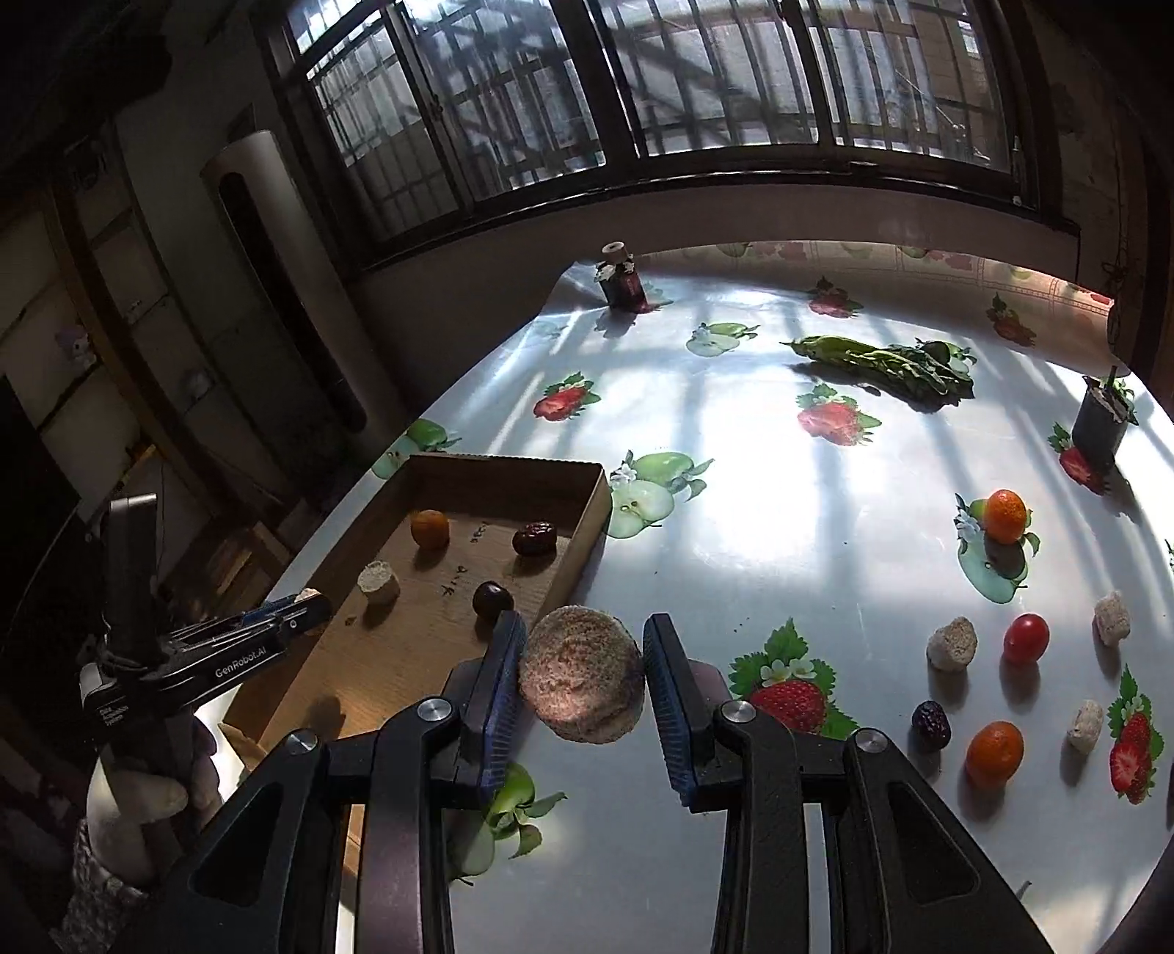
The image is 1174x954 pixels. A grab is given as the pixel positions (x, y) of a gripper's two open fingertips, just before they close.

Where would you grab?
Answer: [[402, 566], [473, 511]]

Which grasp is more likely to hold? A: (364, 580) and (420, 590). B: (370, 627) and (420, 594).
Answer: A

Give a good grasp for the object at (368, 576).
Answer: [[363, 615], [409, 569]]

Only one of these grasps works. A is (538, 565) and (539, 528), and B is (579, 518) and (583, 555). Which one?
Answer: A

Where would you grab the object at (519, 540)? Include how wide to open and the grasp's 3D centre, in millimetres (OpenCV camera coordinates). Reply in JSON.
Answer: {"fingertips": [[513, 584], [571, 515]], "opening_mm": 67, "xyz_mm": [-26, 29, 312]}

